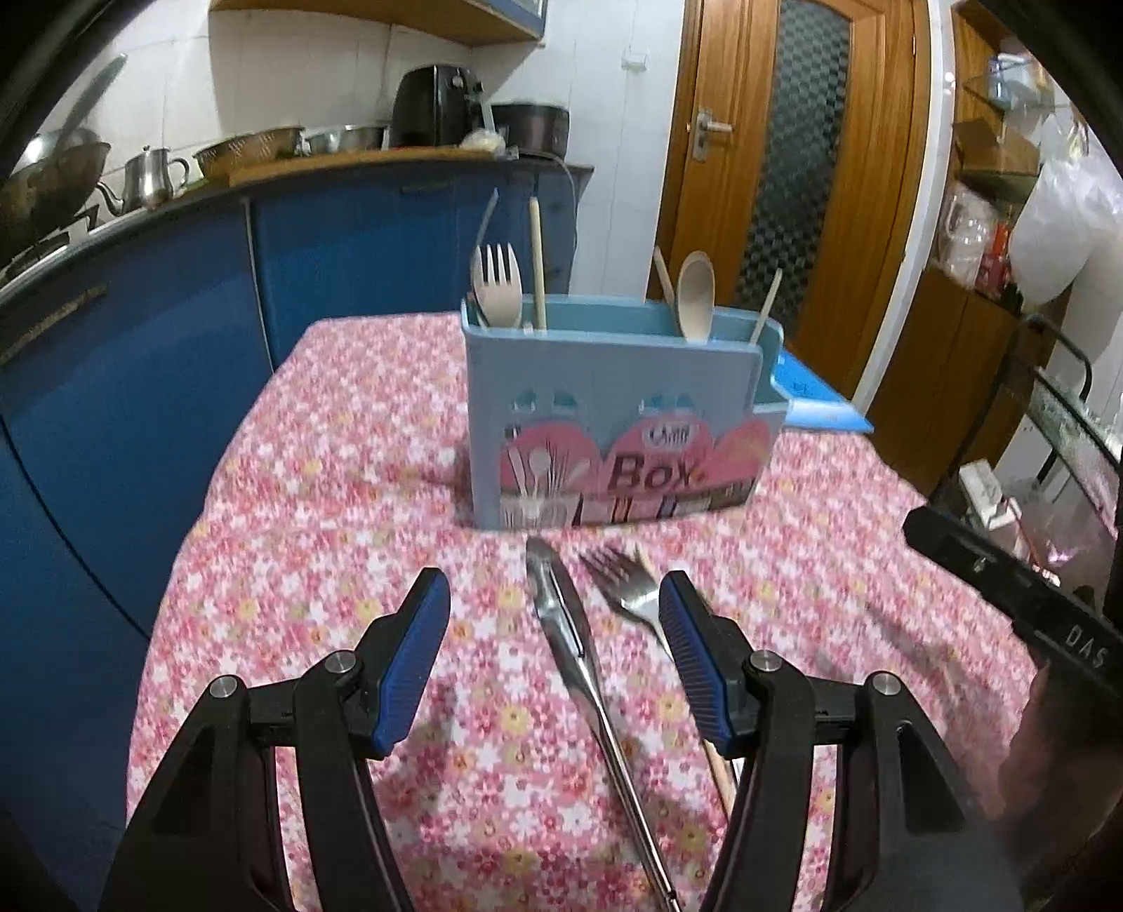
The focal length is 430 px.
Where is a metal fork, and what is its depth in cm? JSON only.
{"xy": [625, 593], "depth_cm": 19.7}
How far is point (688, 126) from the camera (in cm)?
97.1
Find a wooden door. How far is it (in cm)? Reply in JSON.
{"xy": [794, 162], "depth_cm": 93.8}
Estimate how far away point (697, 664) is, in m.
0.082
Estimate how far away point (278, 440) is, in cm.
26.2
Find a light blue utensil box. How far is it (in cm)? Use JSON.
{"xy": [618, 414], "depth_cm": 19.9}
